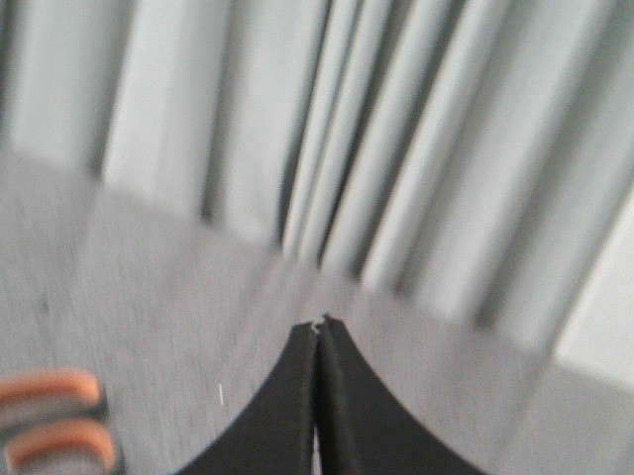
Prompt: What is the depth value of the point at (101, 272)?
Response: 406 millimeters

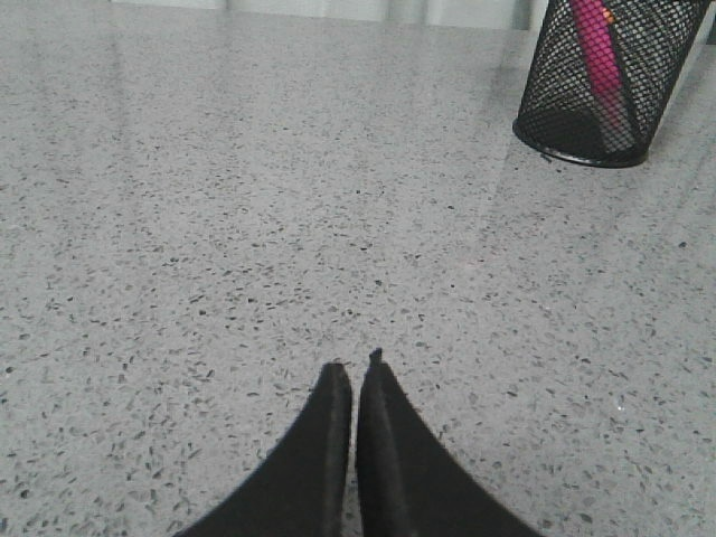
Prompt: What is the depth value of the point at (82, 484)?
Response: 139 millimeters

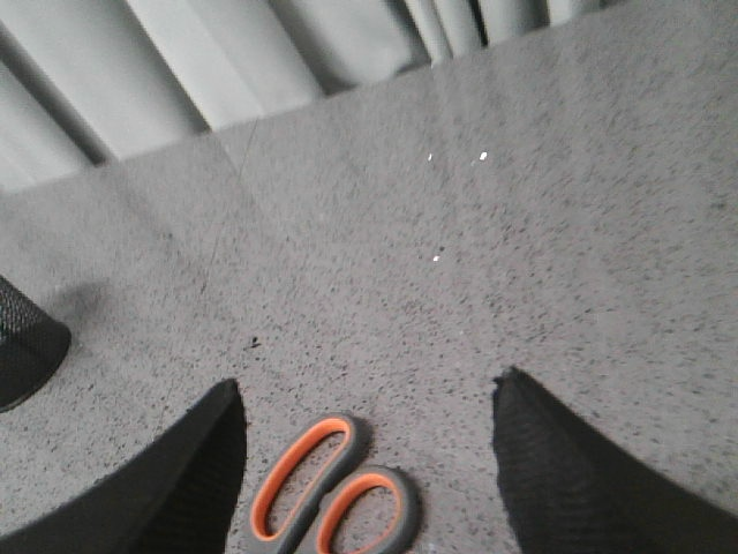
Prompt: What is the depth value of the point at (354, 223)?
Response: 406 millimeters

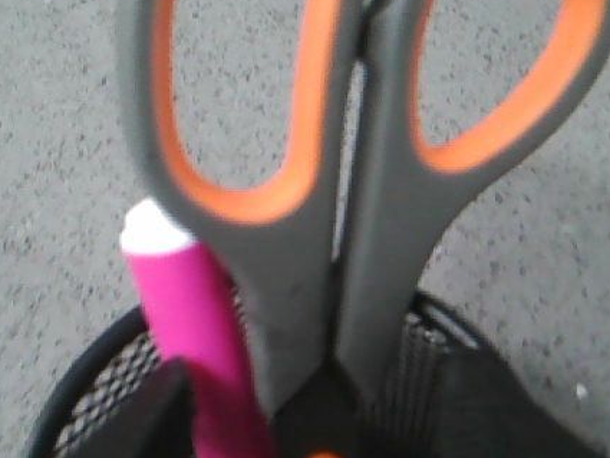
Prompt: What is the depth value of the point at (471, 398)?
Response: 101 millimeters

